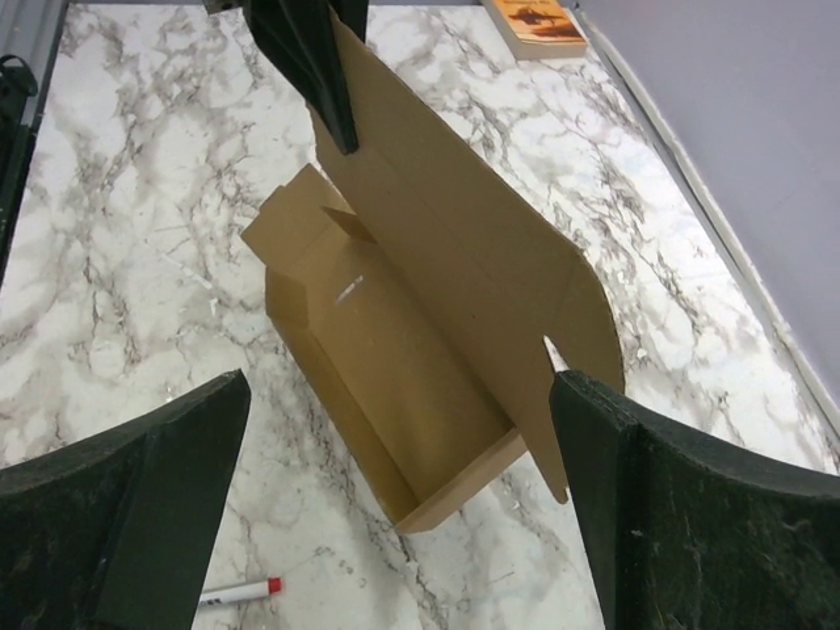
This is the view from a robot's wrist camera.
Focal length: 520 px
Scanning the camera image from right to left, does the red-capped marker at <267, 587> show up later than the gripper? yes
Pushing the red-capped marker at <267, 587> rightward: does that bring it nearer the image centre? yes
